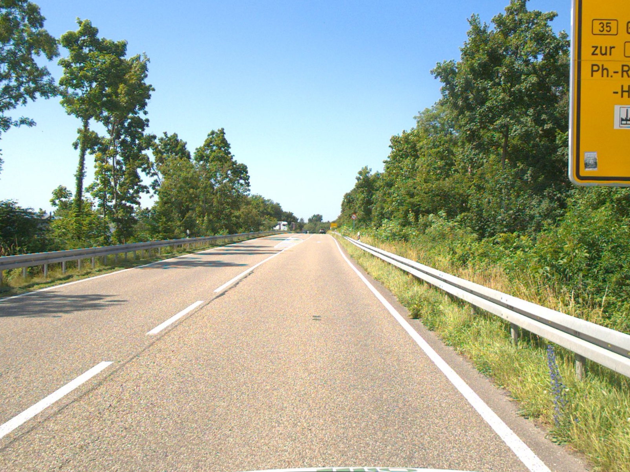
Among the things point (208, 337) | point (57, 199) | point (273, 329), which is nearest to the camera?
point (208, 337)

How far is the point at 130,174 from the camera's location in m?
40.2

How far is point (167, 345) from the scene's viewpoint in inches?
331

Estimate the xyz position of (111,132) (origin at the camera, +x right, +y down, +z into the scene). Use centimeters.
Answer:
(-1560, -756, 4916)

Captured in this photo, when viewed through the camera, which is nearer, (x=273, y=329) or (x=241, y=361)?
(x=241, y=361)

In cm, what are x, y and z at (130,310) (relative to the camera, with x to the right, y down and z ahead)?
(-338, 131, 1178)

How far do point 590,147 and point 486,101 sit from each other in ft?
95.5

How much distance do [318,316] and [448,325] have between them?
2.66 m

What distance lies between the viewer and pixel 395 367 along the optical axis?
23.7 feet

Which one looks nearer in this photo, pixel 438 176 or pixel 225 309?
pixel 225 309

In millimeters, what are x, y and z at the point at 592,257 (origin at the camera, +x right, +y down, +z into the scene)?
(6119, 459, 13847)

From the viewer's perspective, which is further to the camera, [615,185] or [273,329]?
[273,329]

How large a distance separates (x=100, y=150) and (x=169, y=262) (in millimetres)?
26237

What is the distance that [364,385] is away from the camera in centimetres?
637

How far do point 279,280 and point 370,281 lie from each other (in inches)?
103

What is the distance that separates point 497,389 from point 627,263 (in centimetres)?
733

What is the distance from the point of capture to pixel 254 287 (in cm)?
1621

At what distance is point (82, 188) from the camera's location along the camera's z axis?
36.5m

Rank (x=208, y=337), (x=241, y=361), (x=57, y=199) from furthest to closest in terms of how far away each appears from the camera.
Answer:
(x=57, y=199) → (x=208, y=337) → (x=241, y=361)

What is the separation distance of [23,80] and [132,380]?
74.1ft

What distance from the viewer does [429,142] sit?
172 feet

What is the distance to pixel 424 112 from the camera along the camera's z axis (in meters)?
59.1

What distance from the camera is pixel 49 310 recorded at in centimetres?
1189
